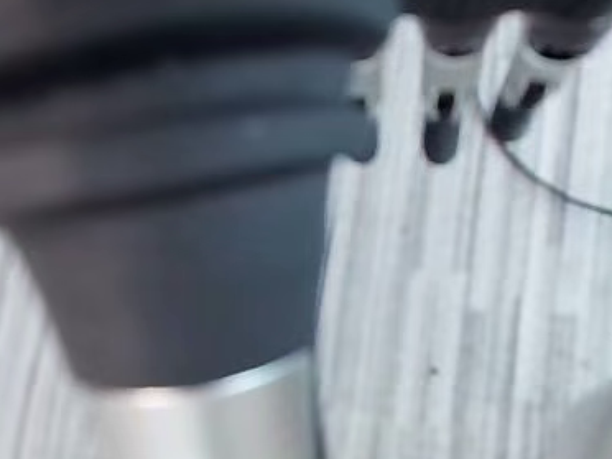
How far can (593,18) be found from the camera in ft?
0.27

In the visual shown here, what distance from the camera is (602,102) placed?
489 mm

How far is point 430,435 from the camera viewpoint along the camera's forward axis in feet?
1.57

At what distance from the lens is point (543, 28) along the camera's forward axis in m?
0.09

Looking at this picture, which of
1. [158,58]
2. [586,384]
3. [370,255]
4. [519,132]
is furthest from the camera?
[370,255]

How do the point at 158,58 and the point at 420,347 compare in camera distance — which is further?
the point at 420,347

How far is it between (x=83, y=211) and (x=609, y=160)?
1.750 feet

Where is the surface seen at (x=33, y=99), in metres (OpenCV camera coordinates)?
(-0.022, -0.011, 0.046)

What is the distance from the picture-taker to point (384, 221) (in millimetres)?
575

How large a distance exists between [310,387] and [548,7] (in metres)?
0.07

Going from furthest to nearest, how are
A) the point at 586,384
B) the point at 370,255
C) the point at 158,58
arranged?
the point at 370,255 > the point at 586,384 > the point at 158,58

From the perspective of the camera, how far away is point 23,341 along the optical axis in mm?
823

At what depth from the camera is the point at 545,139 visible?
1.664ft

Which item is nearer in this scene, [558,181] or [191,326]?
[191,326]

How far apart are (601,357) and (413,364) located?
0.18 metres

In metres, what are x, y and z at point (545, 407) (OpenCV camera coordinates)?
(0.225, 0.167, 0.433)

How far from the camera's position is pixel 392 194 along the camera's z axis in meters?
0.58

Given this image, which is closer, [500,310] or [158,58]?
[158,58]

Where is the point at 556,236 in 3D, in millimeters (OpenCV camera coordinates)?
(251, 6, 473)

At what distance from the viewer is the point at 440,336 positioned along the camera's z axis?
502 mm

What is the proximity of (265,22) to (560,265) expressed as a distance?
1.608 feet

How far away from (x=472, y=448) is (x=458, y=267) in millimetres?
184

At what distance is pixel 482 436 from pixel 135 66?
0.50 m
